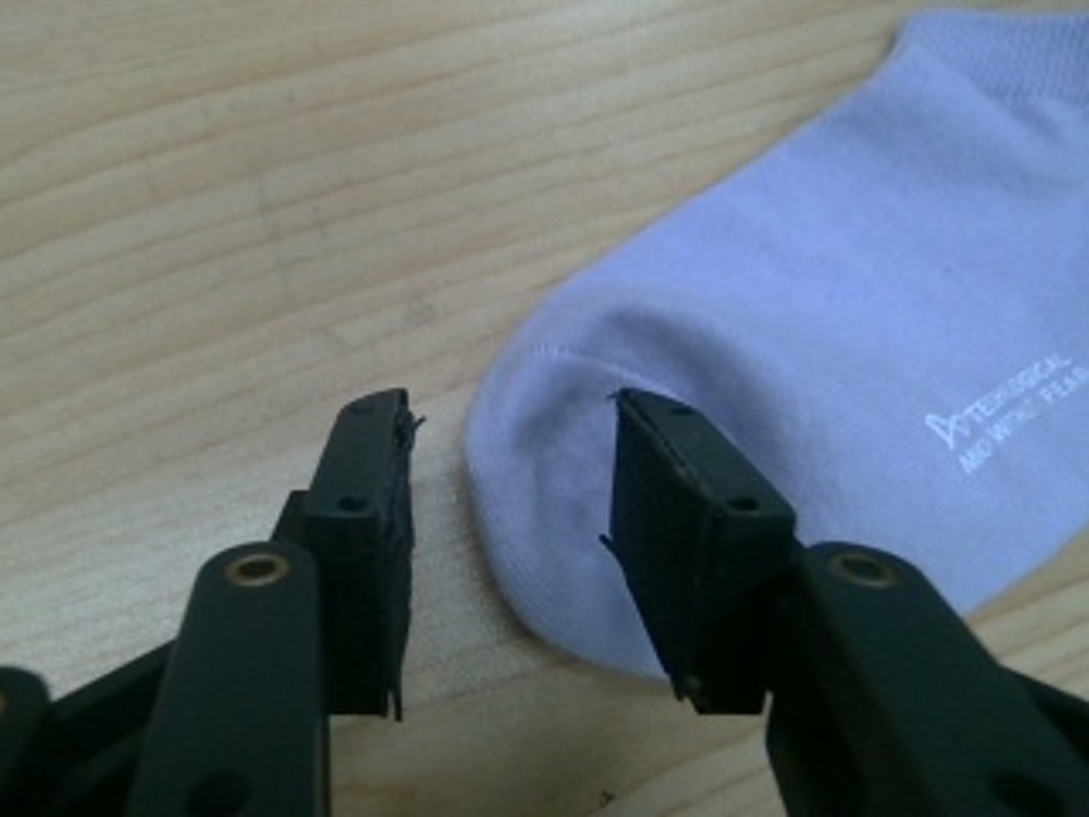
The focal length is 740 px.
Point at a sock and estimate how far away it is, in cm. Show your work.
Location: (889, 297)
Endpoints: (735, 179), (1030, 567)
Apparent span = sqrt((1030 - 735)^2 + (567 - 179)^2) = 487 px
Actual span: about 8.3 cm
Depth = focal length * actual span / apparent span = 740 * 8.3 / 487 = 12.6 cm
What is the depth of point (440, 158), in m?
0.143
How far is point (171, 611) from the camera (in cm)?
11.1
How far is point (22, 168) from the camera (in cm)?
13.7
